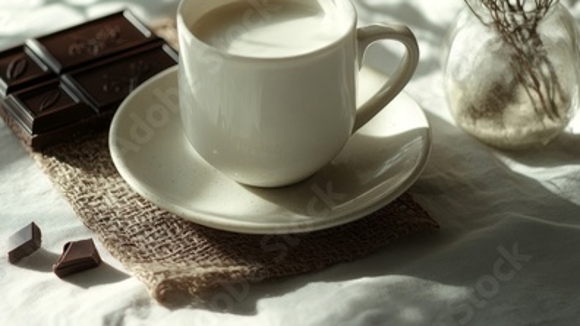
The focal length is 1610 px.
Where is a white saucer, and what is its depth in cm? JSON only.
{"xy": [265, 208], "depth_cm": 74.5}
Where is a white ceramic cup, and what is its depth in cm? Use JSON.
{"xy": [277, 73], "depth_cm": 71.2}
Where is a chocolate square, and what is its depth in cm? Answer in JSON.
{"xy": [90, 41], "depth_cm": 87.9}
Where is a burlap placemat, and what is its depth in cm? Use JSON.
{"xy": [192, 244], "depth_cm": 74.7}
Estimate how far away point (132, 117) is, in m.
0.803
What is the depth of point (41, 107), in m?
0.826
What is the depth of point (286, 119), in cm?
72.7
